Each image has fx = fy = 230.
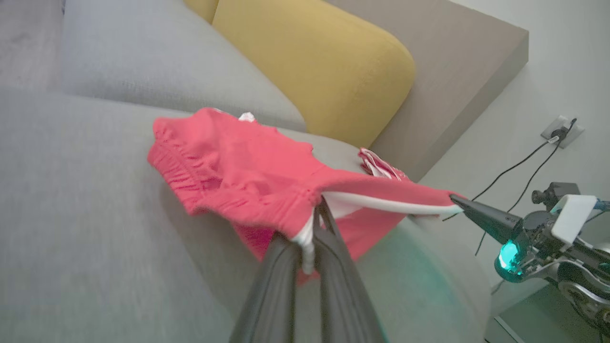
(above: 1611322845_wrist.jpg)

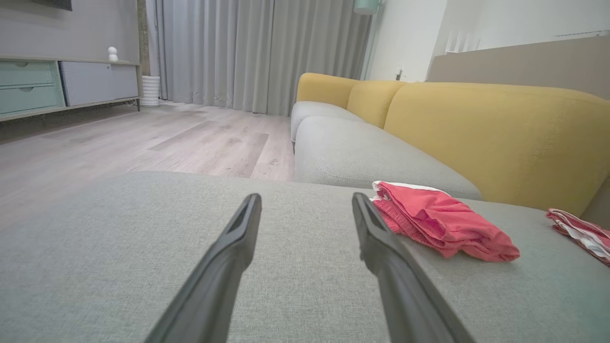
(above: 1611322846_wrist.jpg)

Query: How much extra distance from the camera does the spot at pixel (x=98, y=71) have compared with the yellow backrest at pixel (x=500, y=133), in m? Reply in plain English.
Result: About 1.145 m further away.
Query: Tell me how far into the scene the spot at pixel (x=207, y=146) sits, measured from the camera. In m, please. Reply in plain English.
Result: 1.784 m, roughly.
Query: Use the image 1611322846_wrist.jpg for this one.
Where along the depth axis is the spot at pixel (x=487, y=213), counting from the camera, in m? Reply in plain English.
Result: 0.456 m from the camera.
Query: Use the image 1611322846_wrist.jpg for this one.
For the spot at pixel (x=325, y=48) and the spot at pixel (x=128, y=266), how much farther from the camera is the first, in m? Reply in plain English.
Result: Around 3.201 m deeper.
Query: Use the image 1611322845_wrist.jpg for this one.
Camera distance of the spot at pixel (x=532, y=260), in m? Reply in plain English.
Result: It's 0.257 m away.
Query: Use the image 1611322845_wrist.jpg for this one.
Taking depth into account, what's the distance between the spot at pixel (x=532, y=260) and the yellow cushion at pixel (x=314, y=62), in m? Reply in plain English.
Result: Roughly 0.769 m in a straight line.
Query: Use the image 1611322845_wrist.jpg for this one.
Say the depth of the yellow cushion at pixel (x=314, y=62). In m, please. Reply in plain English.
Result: 0.792 m or so.
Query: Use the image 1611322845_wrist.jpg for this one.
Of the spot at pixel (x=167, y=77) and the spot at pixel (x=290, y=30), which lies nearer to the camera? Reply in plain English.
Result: The spot at pixel (x=167, y=77).
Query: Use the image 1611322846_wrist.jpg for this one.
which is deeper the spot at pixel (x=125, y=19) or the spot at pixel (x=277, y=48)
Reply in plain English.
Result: The spot at pixel (x=277, y=48) is the farther one.
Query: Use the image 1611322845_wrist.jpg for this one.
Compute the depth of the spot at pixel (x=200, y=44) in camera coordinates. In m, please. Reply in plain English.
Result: The depth is 0.680 m.
